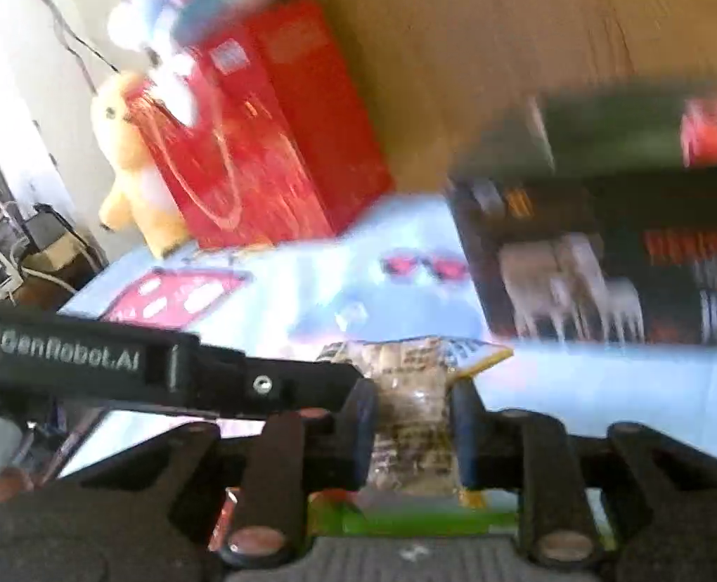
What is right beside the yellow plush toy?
A red gift bag
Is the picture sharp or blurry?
Blurry
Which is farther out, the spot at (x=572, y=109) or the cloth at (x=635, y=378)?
spot at (x=572, y=109)
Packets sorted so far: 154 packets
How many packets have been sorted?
154 packets have been sorted so far.
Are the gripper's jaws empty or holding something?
Holding something
